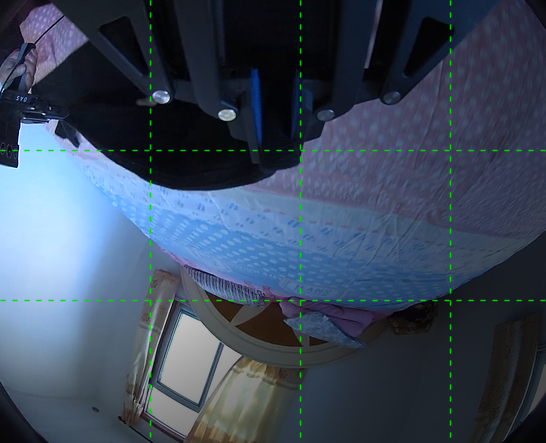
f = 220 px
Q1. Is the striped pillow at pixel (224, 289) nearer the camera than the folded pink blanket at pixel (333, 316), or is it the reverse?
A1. the folded pink blanket

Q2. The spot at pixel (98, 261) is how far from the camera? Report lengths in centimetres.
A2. 153 cm

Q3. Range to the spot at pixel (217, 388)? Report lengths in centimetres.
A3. 141 cm

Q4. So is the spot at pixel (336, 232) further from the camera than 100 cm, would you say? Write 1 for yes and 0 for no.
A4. 0

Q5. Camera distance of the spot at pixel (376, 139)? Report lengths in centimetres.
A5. 22 cm

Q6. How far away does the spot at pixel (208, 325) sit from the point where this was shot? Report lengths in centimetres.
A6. 163 cm

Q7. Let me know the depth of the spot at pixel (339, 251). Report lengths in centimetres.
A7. 52 cm

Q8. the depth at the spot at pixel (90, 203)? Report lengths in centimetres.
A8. 137 cm

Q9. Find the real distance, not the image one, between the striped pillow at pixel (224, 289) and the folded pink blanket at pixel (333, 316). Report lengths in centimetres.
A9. 79 cm

